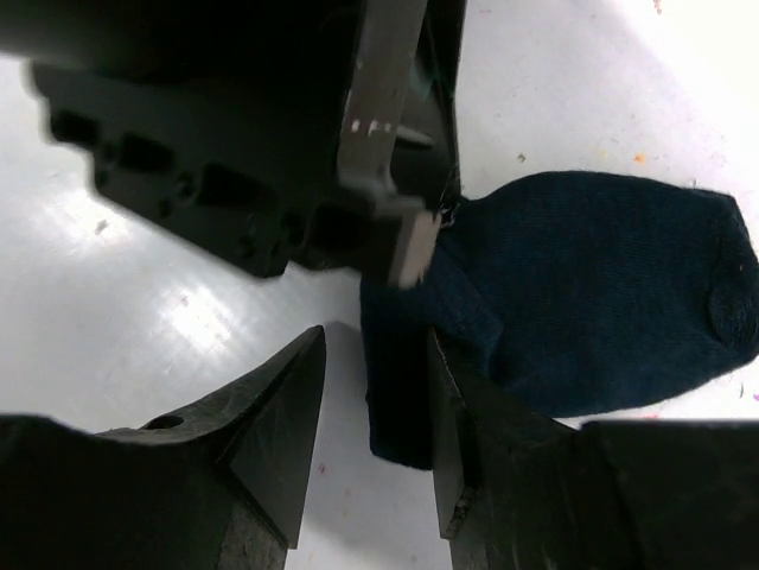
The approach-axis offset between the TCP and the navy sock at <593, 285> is 15 millimeters.
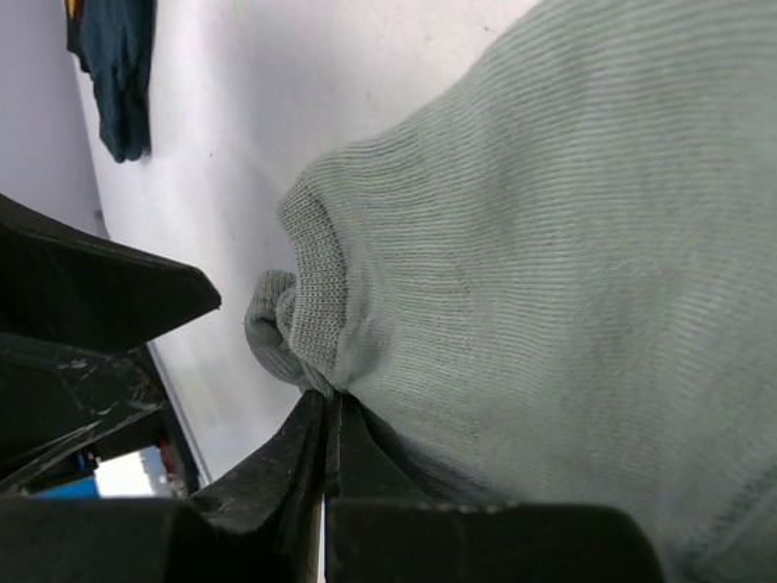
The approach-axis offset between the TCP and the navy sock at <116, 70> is 198 millimeters.
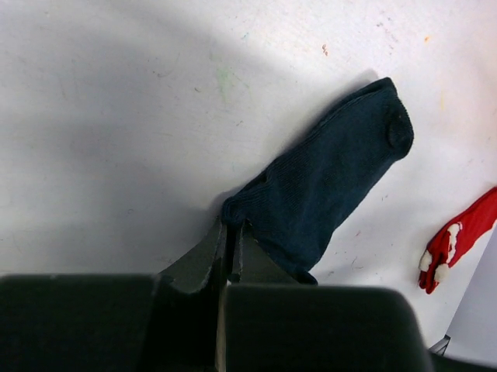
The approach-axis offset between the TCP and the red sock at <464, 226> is 137 millimeters.
